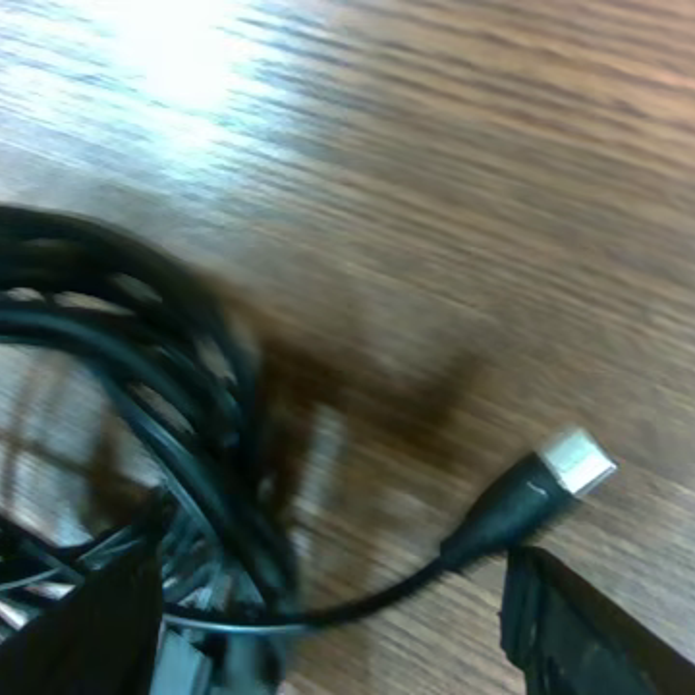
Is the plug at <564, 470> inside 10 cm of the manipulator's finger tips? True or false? true
